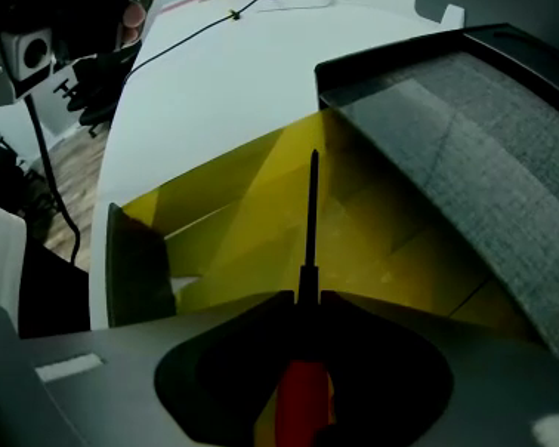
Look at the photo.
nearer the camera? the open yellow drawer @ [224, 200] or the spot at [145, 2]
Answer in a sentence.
The nearer to the camera, of the open yellow drawer @ [224, 200] and the spot at [145, 2], is the spot at [145, 2].
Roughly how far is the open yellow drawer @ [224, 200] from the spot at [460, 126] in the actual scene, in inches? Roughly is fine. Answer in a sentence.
The distance from the open yellow drawer @ [224, 200] to the spot at [460, 126] is 6 in.
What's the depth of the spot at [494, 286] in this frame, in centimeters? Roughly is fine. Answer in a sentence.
Relative to the camera, the spot at [494, 286] sits at a depth of 10 cm.
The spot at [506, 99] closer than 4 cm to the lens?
No
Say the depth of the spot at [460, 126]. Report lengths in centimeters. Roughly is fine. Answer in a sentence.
The z-distance from the camera to the spot at [460, 126] is 9 cm.
